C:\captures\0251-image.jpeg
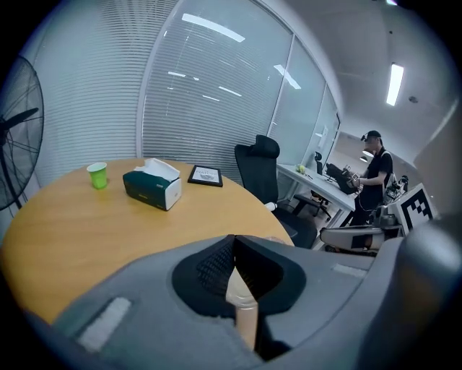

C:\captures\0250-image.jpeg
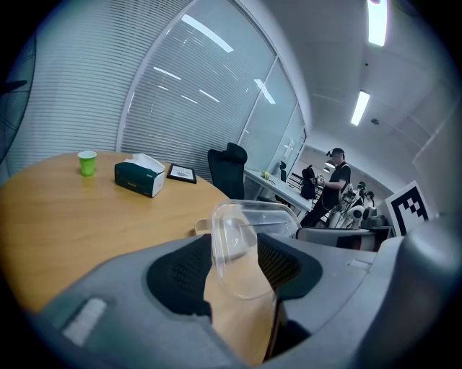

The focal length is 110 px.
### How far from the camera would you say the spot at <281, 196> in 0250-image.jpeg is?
Around 117.1 cm.

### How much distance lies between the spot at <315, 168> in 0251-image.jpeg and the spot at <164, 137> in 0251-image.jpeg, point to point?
Around 288.7 cm.

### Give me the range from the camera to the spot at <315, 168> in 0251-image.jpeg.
Around 222.0 cm.

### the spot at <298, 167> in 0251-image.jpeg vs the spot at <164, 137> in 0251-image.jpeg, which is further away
The spot at <298, 167> in 0251-image.jpeg.

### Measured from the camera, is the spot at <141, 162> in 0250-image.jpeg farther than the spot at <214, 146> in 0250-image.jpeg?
Nope.

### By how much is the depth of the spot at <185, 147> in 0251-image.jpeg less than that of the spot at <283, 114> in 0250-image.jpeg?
84.7 cm.

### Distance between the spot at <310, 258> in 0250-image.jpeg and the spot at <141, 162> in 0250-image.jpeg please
Around 45.7 cm.

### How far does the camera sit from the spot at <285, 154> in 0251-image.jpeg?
Around 136.1 cm.

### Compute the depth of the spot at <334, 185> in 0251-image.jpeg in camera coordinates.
Around 116.6 cm.

